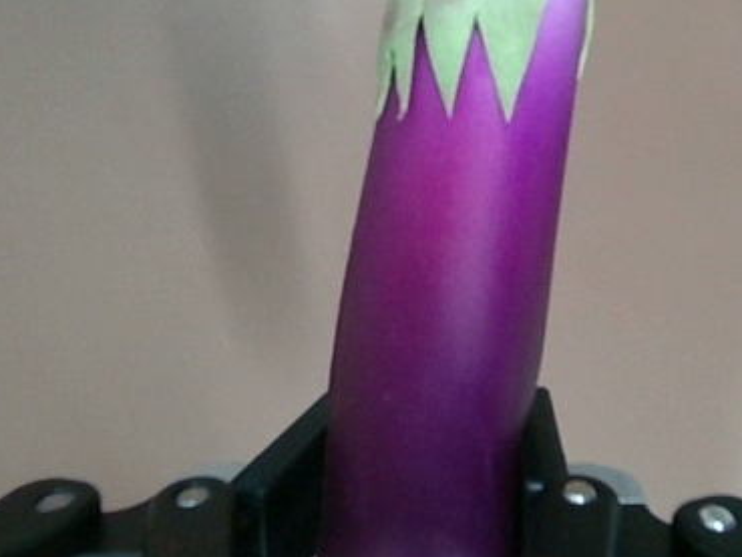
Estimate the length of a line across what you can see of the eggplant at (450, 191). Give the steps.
Real size ≈ 3.4 cm
Opposite edges: (363, 179), (557, 207)
Size in the image = √((557 − 363)² + (207 − 179)²) = 196 px
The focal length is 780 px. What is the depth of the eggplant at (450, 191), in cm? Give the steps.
Distance = focal length × real size ÷ size in the image = 780 × 3.4 ÷ 196 = 13.5 cm
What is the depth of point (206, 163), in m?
0.387
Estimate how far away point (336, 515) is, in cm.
13.2
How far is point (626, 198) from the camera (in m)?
0.436
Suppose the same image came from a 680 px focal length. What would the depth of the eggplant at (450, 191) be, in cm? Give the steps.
Distance = focal length × real size ÷ size in the image = 680 × 3.4 ÷ 196 = 11.8 cm
